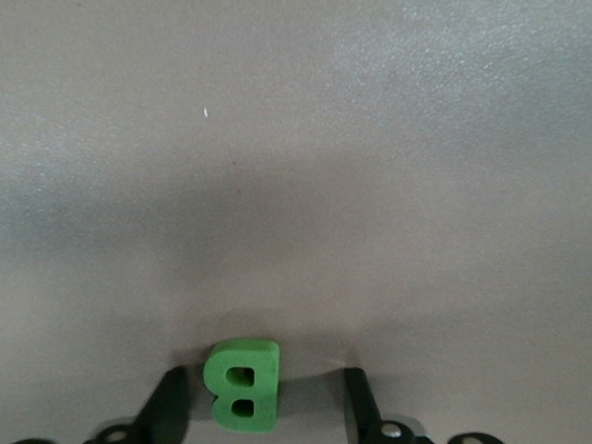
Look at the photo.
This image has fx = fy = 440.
How far off is point column 289, row 151 from whoever took this picture (m)? Round it.

Around 0.14 m

What's the distance from my viewpoint to point column 310, row 103 (m)? Round it.

Around 0.13 m

What's the camera's distance to point column 47, row 131 (m)? Round it.

Around 0.14 m

What's the distance from my viewpoint to point column 76, row 59 (m)? Round it.

Around 0.13 m

Depth reading at point column 571, row 7 (m)? Round it.

Around 0.13 m

What is the distance between point column 498, row 334 and point column 210, row 145, measured point to point (m)? Round it.

Around 0.12 m

distance camera point column 498, row 334
[m] Round it.

Around 0.15 m

